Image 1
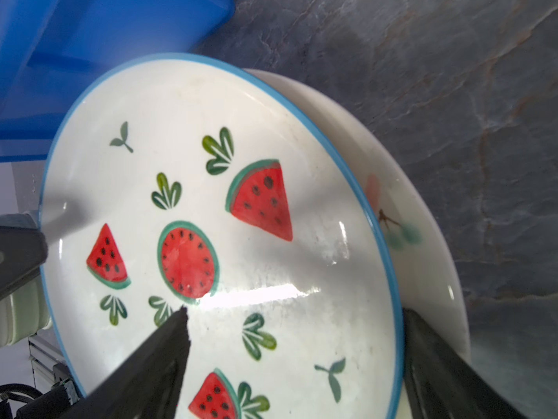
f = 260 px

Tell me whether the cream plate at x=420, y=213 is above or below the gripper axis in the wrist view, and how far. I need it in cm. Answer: Jog 4.0 cm up.
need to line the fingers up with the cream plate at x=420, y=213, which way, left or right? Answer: It's right for the cream plate at x=420, y=213.
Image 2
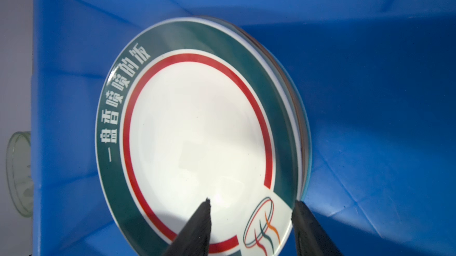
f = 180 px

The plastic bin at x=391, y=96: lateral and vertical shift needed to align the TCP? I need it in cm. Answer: Shift it 10.2 cm right and 4.0 cm up.
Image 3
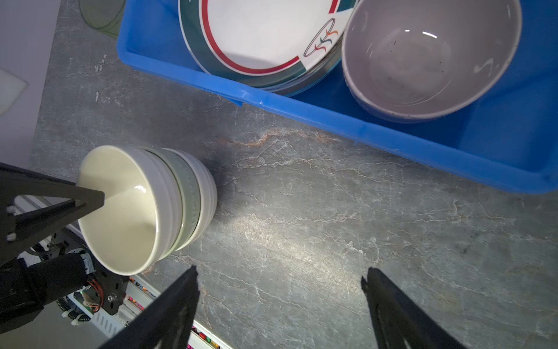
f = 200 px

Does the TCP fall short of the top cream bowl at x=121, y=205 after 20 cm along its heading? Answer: no
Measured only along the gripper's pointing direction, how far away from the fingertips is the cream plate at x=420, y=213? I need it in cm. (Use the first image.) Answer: Approx. 0.7 cm.
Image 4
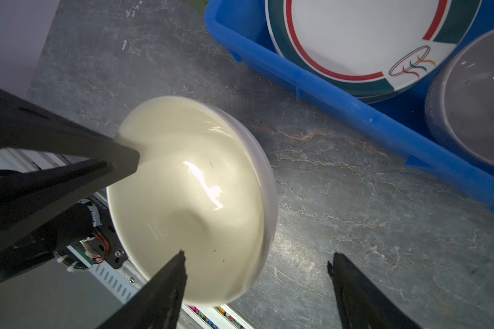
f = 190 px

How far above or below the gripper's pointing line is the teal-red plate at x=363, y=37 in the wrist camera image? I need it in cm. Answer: Looks like 10.7 cm up.
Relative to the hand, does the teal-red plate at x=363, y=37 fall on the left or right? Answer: My answer: right.
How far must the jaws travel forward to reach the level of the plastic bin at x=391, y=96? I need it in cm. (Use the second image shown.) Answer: The plastic bin at x=391, y=96: 5.5 cm.
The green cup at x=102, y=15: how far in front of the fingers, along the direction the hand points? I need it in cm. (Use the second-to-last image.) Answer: That'd be 20.9 cm.
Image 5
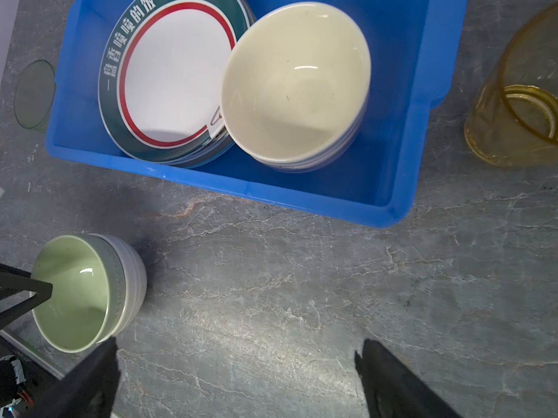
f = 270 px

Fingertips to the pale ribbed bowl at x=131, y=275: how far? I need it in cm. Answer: Estimated at 23.6 cm.
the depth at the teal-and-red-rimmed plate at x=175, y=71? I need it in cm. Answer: Around 31.6 cm.
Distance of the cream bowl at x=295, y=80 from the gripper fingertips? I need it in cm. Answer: Around 20.3 cm, I'd say.
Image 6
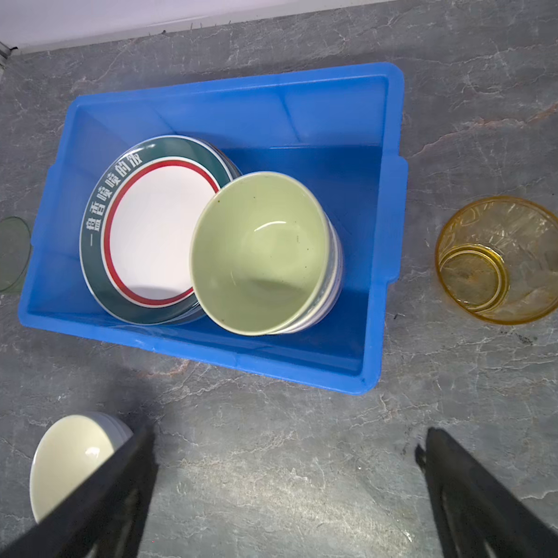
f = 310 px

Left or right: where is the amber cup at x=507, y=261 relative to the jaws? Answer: Hmm, right.
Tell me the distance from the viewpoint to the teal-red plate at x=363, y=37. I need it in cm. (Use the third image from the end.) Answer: About 20.1 cm from the camera.
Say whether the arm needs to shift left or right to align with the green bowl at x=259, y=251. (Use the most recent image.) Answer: It's left for the green bowl at x=259, y=251.
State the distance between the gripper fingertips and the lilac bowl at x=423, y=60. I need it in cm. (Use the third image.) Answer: Estimated at 22.1 cm.
